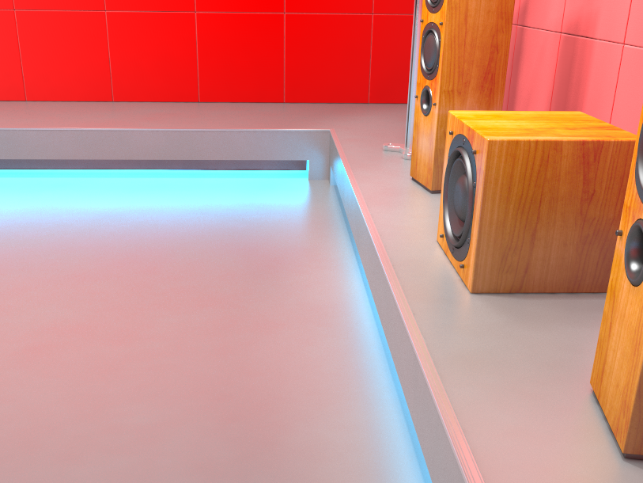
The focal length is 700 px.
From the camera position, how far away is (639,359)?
3.34 feet

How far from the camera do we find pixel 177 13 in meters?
3.94

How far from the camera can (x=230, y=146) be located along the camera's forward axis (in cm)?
342

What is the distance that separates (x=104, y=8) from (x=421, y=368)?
3.33 m

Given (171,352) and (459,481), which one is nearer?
(459,481)

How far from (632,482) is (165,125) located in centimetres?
287

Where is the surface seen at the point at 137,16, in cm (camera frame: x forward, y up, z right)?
(393, 126, -103)

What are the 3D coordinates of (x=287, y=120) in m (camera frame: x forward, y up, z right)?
(3.63, 0.62, -0.18)

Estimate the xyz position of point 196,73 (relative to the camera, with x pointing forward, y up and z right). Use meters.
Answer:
(4.06, 0.97, -0.72)

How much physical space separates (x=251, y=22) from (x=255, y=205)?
141 centimetres

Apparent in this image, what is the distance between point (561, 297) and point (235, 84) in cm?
288

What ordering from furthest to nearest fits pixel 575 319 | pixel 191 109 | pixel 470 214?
pixel 191 109 > pixel 470 214 > pixel 575 319

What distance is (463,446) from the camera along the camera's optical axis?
108 centimetres

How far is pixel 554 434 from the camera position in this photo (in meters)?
1.12

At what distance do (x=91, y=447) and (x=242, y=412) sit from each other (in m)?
0.34

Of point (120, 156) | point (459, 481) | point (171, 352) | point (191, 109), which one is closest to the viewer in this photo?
point (459, 481)

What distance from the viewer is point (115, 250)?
2.53 m

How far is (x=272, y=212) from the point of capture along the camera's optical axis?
299 centimetres

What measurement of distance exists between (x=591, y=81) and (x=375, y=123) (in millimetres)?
1356

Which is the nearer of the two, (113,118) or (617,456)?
(617,456)

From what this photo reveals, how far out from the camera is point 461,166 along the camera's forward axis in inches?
68.5

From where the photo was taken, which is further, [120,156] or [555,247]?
[120,156]

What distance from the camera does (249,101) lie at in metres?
4.14
